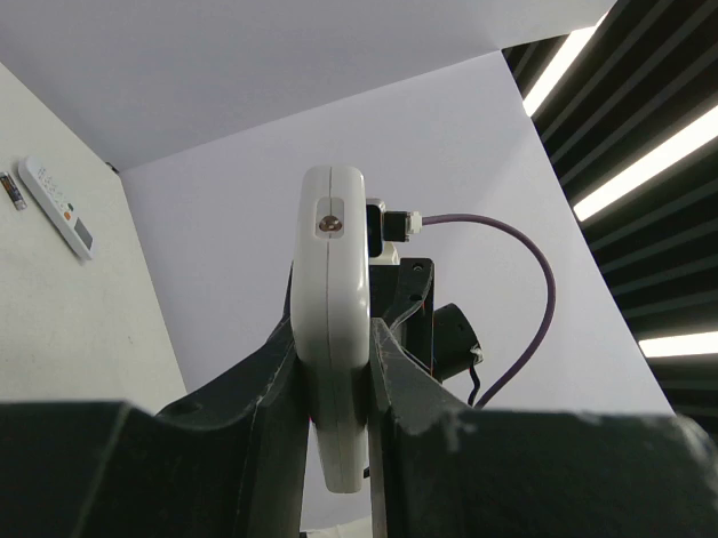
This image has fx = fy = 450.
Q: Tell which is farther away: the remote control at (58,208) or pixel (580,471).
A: the remote control at (58,208)
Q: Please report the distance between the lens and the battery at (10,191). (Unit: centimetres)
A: ~48.7 cm
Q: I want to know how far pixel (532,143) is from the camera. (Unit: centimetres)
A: ~103.1 cm
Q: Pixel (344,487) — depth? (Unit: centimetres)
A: ~13.8 cm
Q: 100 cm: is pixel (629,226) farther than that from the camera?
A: yes
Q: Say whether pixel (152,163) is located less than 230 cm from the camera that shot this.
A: yes
